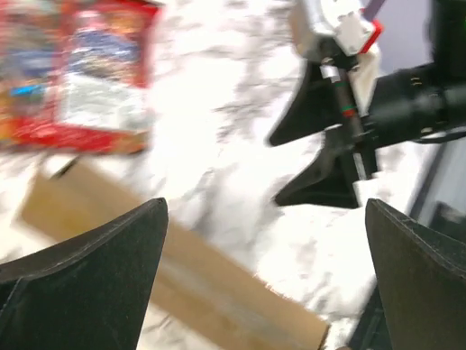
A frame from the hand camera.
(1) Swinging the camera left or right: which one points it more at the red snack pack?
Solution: left
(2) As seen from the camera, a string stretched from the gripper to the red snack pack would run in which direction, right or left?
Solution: left
